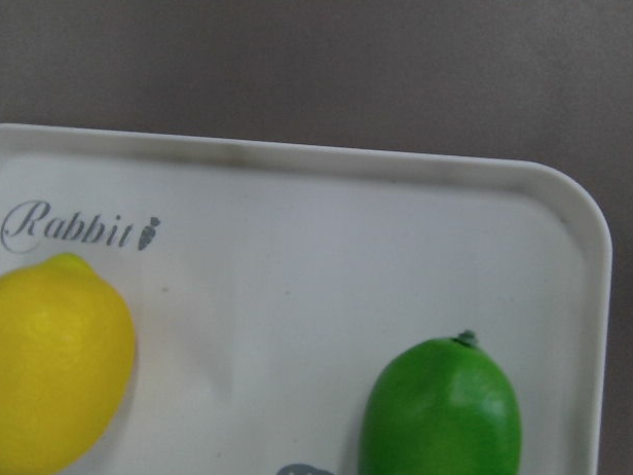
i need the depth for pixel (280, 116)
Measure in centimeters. 22.2 cm
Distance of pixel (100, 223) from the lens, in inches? 9.1 in
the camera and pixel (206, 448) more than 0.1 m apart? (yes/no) yes
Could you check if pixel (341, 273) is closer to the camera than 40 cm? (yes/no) yes
